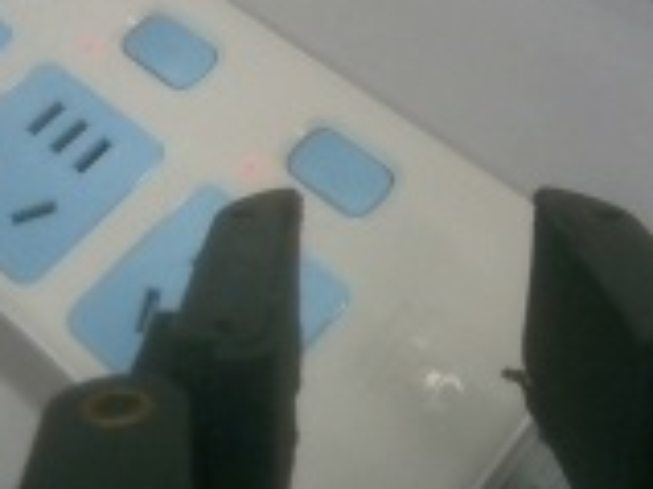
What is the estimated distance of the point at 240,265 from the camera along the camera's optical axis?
0.282 ft

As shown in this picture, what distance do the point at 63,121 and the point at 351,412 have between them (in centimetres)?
7.4

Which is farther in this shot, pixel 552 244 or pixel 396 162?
pixel 396 162

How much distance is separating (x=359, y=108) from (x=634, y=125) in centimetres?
6.6

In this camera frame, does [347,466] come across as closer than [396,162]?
Yes

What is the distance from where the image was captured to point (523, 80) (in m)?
0.19

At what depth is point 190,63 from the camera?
0.17 meters

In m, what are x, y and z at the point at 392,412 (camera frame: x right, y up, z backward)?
(0.010, -0.025, -0.135)

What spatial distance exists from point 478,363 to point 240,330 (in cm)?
7.1

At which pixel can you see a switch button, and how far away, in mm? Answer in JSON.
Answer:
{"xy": [342, 170], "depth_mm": 153}

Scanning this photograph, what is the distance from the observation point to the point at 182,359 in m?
0.07

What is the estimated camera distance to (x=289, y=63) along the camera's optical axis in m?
0.16

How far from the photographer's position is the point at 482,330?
140 mm

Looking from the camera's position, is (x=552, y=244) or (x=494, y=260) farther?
(x=494, y=260)

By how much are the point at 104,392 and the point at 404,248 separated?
0.266 ft

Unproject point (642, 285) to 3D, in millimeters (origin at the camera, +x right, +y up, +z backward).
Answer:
(29, -4, -81)

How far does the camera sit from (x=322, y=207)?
150 mm

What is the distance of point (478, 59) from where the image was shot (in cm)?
19.7
